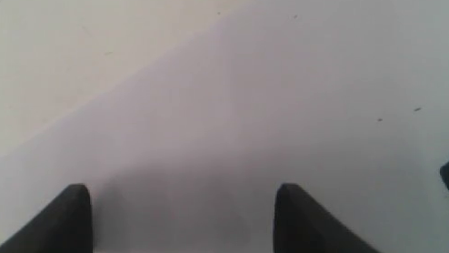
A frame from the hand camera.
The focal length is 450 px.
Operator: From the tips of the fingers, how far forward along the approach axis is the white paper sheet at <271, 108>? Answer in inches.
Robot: 1.1
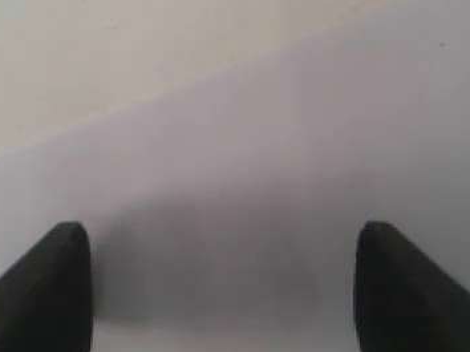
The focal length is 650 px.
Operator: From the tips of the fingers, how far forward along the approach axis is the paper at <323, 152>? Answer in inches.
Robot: 0.9
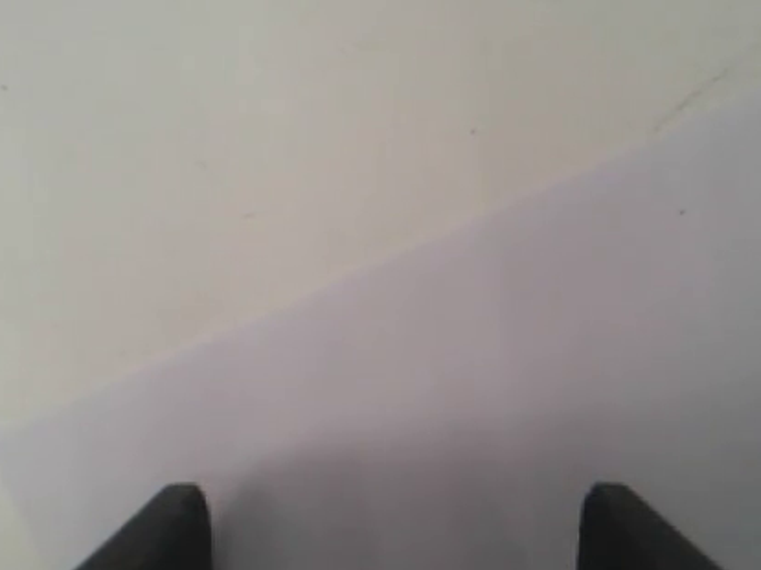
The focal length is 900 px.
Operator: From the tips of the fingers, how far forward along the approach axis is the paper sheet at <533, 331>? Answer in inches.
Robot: 1.0
